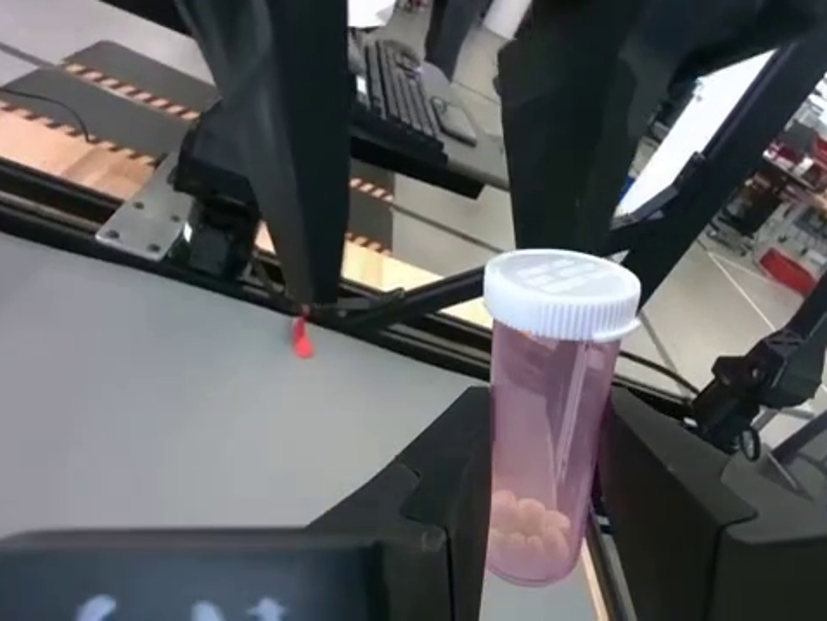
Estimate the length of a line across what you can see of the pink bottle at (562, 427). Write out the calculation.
Physical size ≈ 6.0 cm
Edges: (562, 251), (562, 576)
Size in the image = 576 − 251 = 325 px
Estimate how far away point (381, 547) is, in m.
0.036
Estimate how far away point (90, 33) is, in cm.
243.1
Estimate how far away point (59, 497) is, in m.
0.309
